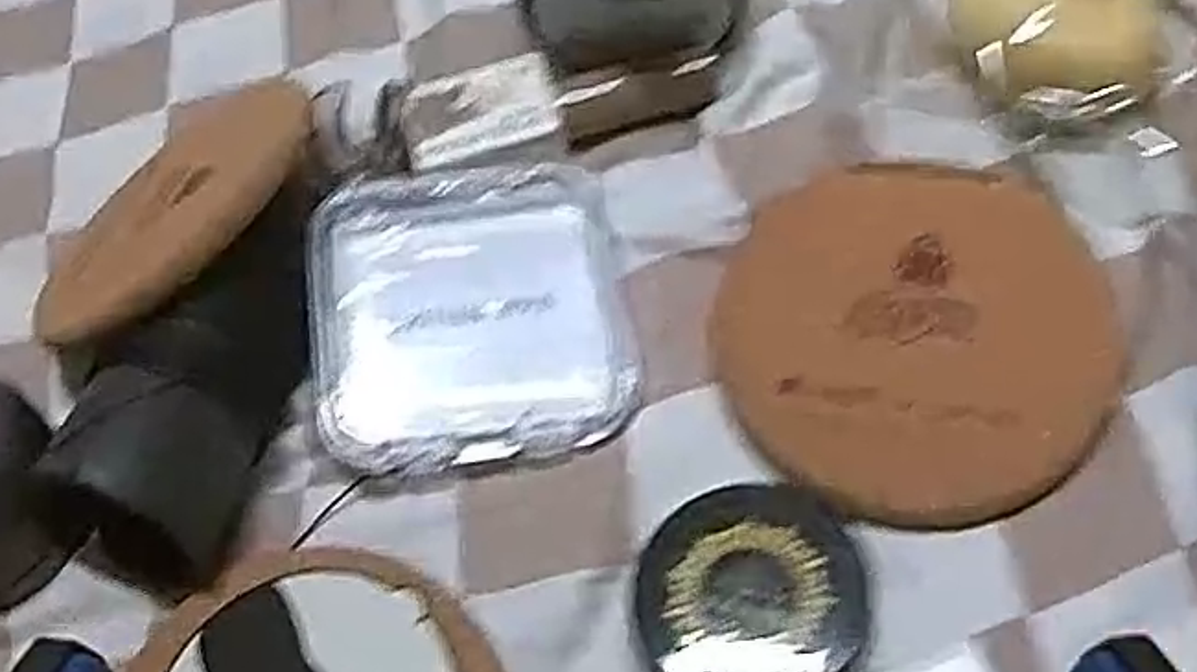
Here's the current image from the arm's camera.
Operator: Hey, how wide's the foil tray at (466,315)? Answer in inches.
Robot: 3.0
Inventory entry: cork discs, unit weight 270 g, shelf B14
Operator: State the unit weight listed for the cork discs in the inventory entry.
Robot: The listed unit weight is 270 g.
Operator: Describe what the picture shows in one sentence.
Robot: A slightly blurry view looks down on a checked cloth holding flat orange-brown discs, a shiny silvery-white square item, a dark round object with a yellow ring, and several dark objects.
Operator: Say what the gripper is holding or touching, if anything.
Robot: Nothing, as far as can be seen
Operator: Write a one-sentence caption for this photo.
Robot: Round tan discs, a shiny square package and other small items lie on a checkered cloth.
